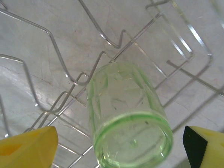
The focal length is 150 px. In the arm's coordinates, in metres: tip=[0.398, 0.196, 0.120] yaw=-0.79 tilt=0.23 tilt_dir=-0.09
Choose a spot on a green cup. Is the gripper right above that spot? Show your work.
Green cup: at (128, 115)
Where the gripper would land: (120, 133)
Offset right in the image ≈ 0.006 m
Offset up in the image ≈ 0.011 m
Image right, in the arm's axes = (cos(yaw), sin(yaw)) = (cos(-0.79), sin(-0.79)) = (0.704, -0.710)
Image up, in the arm's axes = (-sin(yaw), cos(yaw)) = (0.710, 0.704)
Move = offset right × image right + offset up × image up = 0.006 × (0.704, -0.710) + 0.011 × (0.710, 0.704) = (0.012, 0.003) m
New position = tip + move = (0.398, 0.196) + (0.012, 0.003) = (0.410, 0.199) m
Length of the move = √(0.012² + 0.003²) = 0.012 m
Lined up (within 0.02 m)? 0.012 < 0.02, so yes
